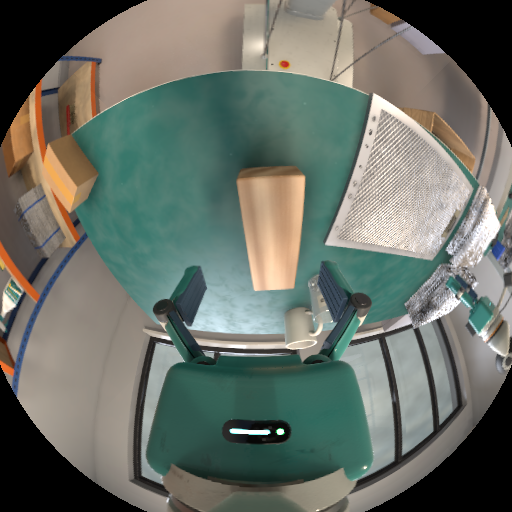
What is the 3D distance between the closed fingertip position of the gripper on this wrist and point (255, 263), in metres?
0.100

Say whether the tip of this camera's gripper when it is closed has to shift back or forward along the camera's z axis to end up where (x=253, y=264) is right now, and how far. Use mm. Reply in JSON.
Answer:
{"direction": "forward", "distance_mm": 101}

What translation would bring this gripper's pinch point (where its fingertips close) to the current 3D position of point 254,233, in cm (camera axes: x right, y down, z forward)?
(-0.6, -4.3, 6.4)

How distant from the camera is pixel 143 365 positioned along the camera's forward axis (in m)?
1.092

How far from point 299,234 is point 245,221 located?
0.067 m

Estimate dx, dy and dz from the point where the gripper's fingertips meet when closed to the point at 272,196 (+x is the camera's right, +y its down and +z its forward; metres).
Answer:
(0.013, -0.077, 0.030)

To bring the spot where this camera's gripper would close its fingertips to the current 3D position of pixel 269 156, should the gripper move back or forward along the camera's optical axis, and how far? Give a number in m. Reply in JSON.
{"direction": "forward", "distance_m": 0.039}

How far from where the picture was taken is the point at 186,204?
0.217m

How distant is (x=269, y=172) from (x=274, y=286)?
0.587 feet

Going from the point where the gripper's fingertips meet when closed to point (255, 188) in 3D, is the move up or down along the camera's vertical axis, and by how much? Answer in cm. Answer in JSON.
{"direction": "up", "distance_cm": 8.4}

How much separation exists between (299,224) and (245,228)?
64mm

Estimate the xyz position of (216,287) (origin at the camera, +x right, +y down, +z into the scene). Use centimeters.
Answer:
(-8.6, 6.9, 35.4)

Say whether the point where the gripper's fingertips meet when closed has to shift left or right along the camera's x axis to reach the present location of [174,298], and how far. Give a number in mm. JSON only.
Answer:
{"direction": "left", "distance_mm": 57}

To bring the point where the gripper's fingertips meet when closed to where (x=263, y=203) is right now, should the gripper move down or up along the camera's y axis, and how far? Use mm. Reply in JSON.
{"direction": "up", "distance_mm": 71}

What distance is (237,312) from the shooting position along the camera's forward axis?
17.13 inches

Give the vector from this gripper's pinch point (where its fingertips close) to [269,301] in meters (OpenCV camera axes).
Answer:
(0.028, 0.094, 0.257)

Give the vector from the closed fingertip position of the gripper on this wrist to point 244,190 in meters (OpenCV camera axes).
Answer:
(-0.016, -0.082, 0.026)

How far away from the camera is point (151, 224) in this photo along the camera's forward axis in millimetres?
238

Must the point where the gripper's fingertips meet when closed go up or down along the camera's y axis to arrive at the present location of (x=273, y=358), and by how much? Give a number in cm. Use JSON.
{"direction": "down", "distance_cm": 2.3}

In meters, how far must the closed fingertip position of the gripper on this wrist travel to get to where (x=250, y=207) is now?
0.079
